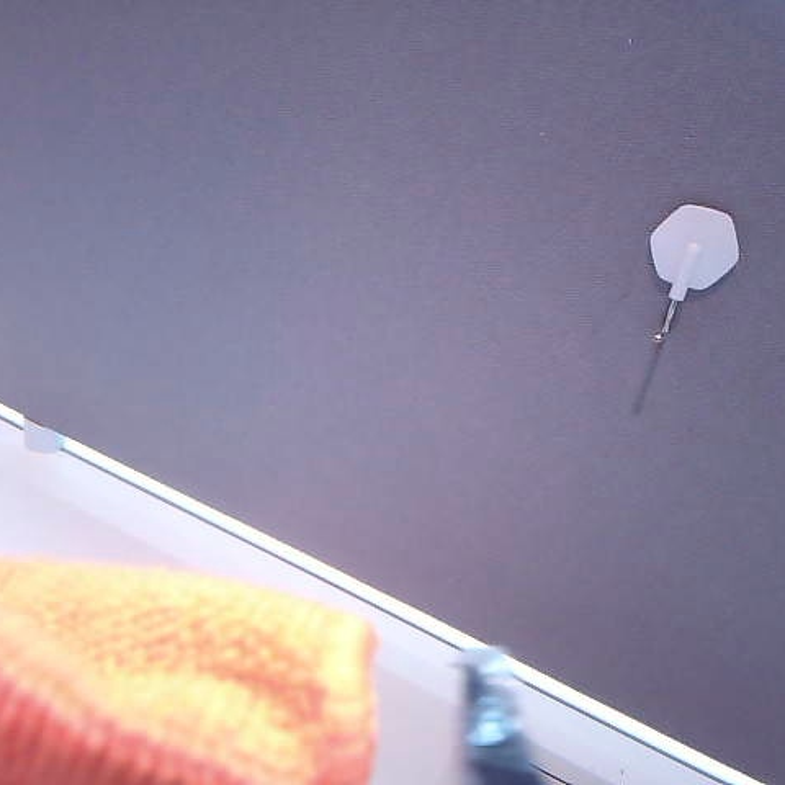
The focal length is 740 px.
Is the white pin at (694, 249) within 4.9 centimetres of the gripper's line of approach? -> no
